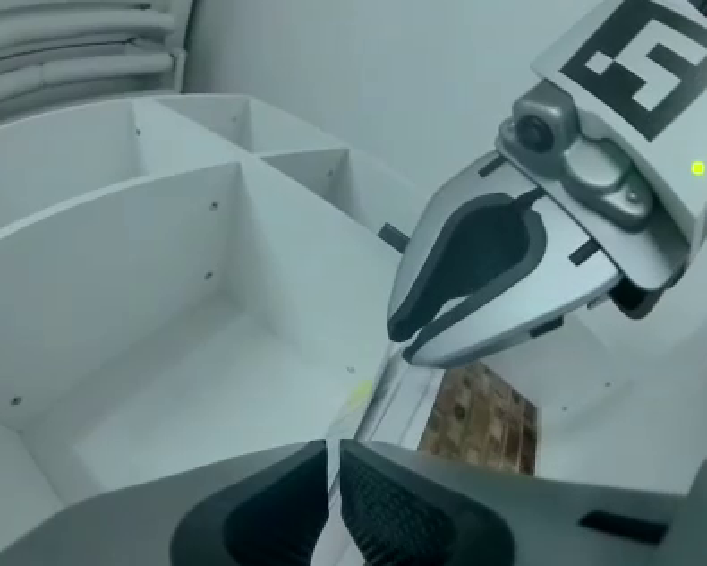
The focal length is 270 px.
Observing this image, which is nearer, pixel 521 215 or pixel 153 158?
pixel 521 215

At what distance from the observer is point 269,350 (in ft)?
1.332

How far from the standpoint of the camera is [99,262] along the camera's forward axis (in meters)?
0.206

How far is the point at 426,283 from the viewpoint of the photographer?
0.446 ft

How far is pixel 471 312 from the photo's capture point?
112 mm

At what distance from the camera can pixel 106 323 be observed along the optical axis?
24.6cm

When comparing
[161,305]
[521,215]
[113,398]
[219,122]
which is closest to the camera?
[521,215]

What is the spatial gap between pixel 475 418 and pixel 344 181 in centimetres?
61.3

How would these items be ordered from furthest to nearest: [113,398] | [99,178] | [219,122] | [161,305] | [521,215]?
[219,122] → [99,178] → [161,305] → [113,398] → [521,215]

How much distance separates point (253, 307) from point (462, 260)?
1.207 ft

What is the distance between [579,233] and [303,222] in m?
0.275

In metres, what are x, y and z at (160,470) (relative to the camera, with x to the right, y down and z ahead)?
(-0.220, 0.212, 0.223)

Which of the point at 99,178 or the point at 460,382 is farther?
the point at 460,382

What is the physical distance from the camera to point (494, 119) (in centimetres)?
65.5

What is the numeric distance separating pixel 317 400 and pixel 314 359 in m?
0.066

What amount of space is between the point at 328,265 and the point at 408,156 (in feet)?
2.097

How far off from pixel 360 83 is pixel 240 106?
0.402 m

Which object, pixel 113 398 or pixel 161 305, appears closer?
pixel 113 398

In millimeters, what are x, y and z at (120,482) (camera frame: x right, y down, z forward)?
(-256, 217, 190)

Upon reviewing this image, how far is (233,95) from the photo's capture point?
0.542 meters

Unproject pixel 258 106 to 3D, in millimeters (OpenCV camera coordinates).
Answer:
(-222, -434, 582)

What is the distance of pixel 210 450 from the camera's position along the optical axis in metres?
0.267

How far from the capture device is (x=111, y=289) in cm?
23.5
